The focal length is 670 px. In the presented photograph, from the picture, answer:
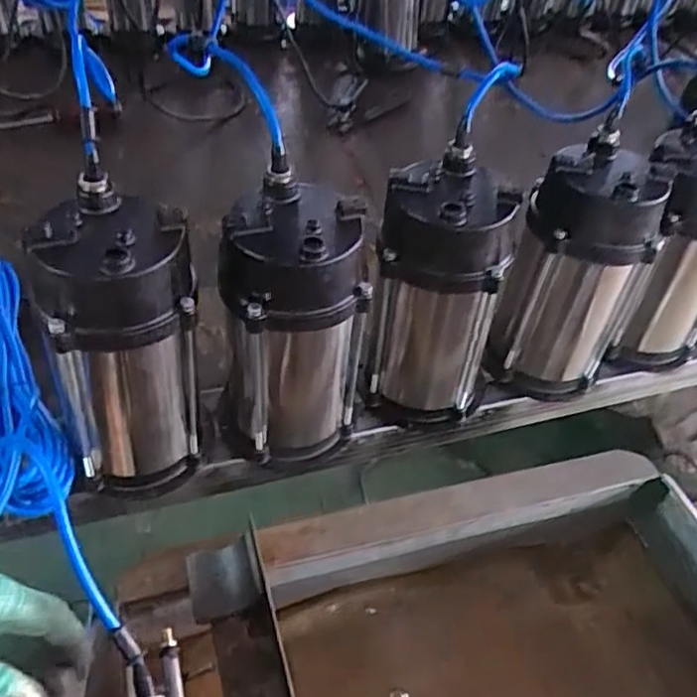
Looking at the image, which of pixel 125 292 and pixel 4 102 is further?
pixel 4 102

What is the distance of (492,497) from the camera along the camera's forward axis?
65.1 centimetres

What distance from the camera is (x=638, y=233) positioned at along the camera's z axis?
0.607 metres

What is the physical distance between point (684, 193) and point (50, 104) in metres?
0.891

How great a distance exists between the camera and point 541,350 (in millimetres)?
724

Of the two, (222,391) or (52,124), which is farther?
(52,124)

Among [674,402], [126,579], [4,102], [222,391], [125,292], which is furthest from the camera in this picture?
[674,402]

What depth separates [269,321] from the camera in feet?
1.703

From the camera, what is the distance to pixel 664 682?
653 mm

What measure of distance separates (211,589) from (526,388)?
391mm

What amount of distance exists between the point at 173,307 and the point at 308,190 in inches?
5.92

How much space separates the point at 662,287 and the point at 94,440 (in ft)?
2.001

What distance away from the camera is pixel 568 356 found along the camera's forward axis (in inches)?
28.37

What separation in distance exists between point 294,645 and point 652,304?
544mm

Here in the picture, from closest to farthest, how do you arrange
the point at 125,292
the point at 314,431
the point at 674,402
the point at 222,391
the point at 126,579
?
the point at 125,292, the point at 126,579, the point at 314,431, the point at 222,391, the point at 674,402

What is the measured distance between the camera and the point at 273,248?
50.2 centimetres

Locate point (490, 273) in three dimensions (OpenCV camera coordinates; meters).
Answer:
(0.122, -0.064, 0.570)

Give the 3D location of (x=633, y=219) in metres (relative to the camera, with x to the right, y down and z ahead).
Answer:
(0.255, -0.115, 0.595)

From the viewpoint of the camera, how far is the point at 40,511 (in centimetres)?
58.8

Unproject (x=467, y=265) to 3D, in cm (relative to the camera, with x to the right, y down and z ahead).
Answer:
(9.9, -6.9, 55.9)

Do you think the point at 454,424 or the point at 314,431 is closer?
the point at 314,431

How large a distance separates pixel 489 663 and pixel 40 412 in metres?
0.514

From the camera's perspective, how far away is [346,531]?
0.610 m
